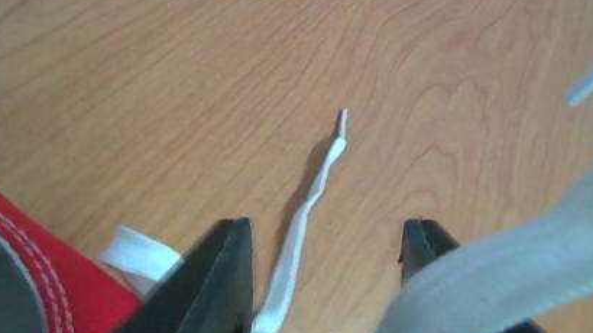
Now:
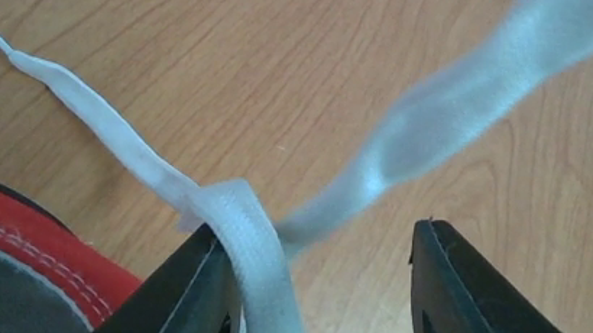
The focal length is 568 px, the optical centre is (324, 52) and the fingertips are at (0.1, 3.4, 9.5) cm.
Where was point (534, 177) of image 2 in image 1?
[476, 208]
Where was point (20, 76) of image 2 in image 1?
out of view
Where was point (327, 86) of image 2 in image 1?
[279, 109]
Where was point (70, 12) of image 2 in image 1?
[37, 25]
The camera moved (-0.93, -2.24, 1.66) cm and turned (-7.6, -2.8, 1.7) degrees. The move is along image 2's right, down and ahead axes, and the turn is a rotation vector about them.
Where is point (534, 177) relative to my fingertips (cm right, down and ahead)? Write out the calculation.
Match in image 1: (476, 208)
Lens distortion: small
Without the rotation = (476, 208) rotated by (7.6, 2.8, -1.7) degrees = (505, 126)
Parallax in y = 126 − 177 = -51 px
Pixels from centre = 126 − 52 = 74 px
Depth = (focal length × move down − pixels from centre × move ahead) ÷ parallax = (568 × (-2.24) − 74 × 1.66) ÷ (-51) = (-1272.32 − 122.84) ÷ (-51) = -1395.16 ÷ (-51) = 27.4 cm
Right of the camera = (x − centre x) × depth ÷ focal length = (534 − 324) × 27.4 ÷ 568 = 10.1 cm
Down from the camera = (y − centre y) × depth ÷ focal length = (177 − 52) × 27.4 ÷ 568 = 6.0 cm
From the fingertips = (right, down, depth) − fingertips = (10.1, 6.0, 27.4) − (0.1, 3.4, 9.5) = (10.0, 2.6, 17.9) cm
Would the fingertips close on that exact spot? no
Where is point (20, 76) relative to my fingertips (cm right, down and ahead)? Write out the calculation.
Match in image 1: out of view, so can't triangulate
Depth by eye ≈ 19.1 cm
Right of the camera = (x − centre x) × depth ÷ focal length = (20 − 324) × 19.1 ÷ 568 = -10.2 cm
Down from the camera = (y − centre y) × depth ÷ focal length = (76 − 52) × 19.1 ÷ 568 = 0.8 cm
From the fingertips = (right, down, depth) − fingertips = (-10.2, 0.8, 19.1) − (0.1, 3.4, 9.5) = (-10.3, -2.6, 9.6) cm
Would the fingertips close on that exact spot? no
